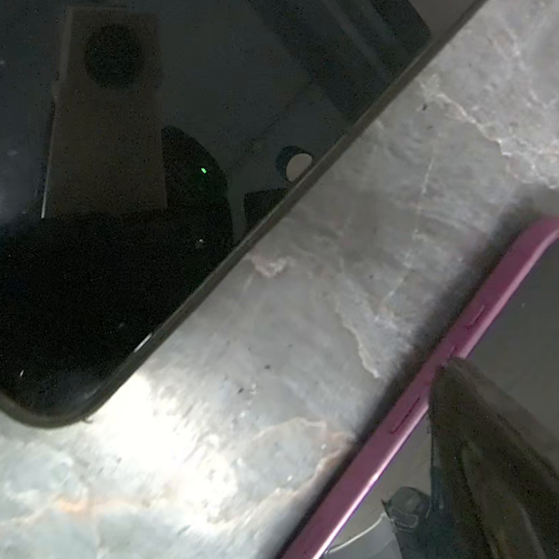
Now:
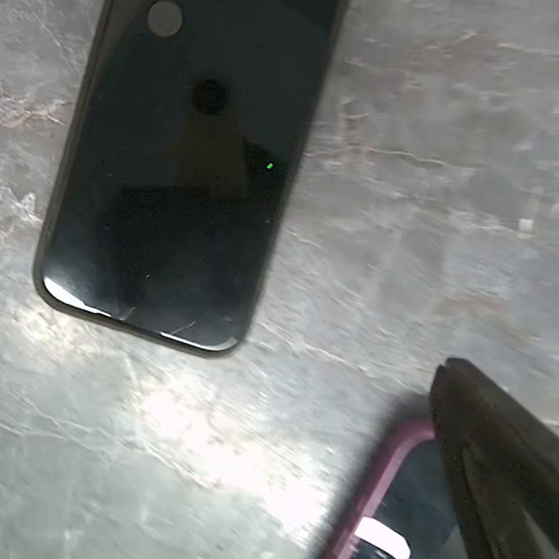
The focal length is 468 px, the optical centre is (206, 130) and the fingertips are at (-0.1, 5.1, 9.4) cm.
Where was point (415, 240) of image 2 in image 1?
out of view
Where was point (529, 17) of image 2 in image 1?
out of view
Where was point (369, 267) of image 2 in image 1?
[539, 4]
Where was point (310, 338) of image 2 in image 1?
[448, 85]
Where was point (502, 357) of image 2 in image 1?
out of view
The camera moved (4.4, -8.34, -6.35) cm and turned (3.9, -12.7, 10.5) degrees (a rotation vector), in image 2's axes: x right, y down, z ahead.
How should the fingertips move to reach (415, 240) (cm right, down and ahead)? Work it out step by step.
Match in image 1: out of view, so can't triangulate
Depth ≈ 16.2 cm
Right of the camera ≈ 7.2 cm
Down from the camera ≈ 3.6 cm
From the fingertips = (right, down, depth) − fingertips = (7.2, 3.6, 16.2) − (-0.1, 5.1, 9.4) = (7.3, -1.5, 6.8) cm
Between the fingers? no
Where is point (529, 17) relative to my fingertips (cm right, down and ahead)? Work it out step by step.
Match in image 1: out of view, so can't triangulate
Depth ≈ 15.9 cm
Right of the camera ≈ 11.0 cm
Down from the camera ≈ -3.6 cm
From the fingertips = (right, down, depth) − fingertips = (11.0, -3.6, 15.9) − (-0.1, 5.1, 9.4) = (11.1, -8.7, 6.5) cm
Between the fingers? no
